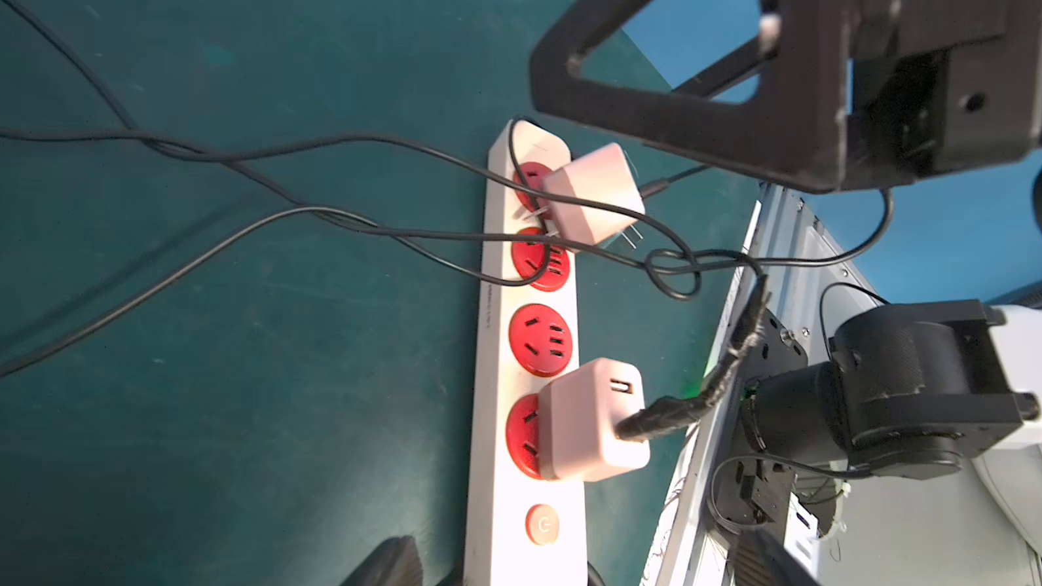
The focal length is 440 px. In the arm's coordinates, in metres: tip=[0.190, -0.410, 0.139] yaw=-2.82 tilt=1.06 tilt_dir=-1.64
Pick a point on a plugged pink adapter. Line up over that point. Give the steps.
Plugged pink adapter: pixel (591, 421)
Where the gripper would land: (415, 526)
Offset right in the picture ≈ 0.040 m
Offset up in the picture ≈ 0.033 m
Picture right, in the arm's axes = (cos(yaw), sin(yaw)) = (cos(-2.82), sin(-2.82)) = (-0.949, -0.316)
Picture up, in the arm's axes = (-sin(yaw), cos(yaw)) = (0.316, -0.949)
Move = offset right · picture right + offset up · picture up = 0.040 · (-0.949, -0.316) + 0.033 · (0.316, -0.949) = (-0.028, -0.044) m
Target = tip + move = (0.190, -0.410) + (-0.028, -0.044) = (0.162, -0.454) m
Distance to move = √((-0.028)² + (-0.044)²) = 0.052 m
Lined up before the move (within 0.02 m)? 0.052 ≥ 0.02, so no
